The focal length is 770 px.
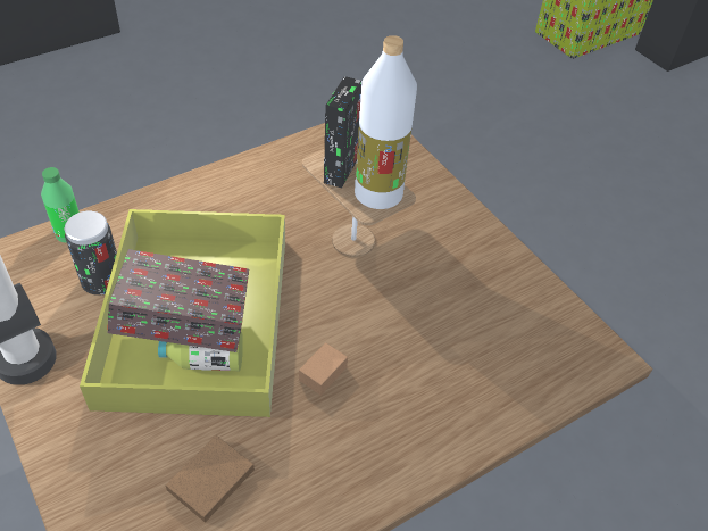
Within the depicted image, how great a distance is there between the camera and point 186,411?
49.63 inches

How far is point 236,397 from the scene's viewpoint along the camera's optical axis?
1.228 m

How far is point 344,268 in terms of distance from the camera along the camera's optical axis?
149.7 cm

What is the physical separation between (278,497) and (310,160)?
0.615 metres

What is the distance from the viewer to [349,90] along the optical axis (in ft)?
4.281

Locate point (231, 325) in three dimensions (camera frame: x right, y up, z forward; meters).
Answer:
(-0.197, -0.097, 1.230)

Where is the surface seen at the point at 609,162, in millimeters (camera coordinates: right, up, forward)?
(906, 367, 2765)

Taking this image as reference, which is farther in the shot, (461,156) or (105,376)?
(461,156)

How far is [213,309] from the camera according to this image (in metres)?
1.241

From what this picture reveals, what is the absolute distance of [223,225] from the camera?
1.496 metres

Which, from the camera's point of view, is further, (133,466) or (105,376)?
(105,376)

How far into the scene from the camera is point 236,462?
3.916ft

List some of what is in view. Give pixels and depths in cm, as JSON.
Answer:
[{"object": "bottle", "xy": [385, 127], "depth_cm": 123.4}, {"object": "box", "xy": [341, 131], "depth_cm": 130.4}]

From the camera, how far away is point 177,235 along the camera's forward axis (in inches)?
59.75

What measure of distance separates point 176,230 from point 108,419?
41.2cm

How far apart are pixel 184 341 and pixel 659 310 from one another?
159.8cm

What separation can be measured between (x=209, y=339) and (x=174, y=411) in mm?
135
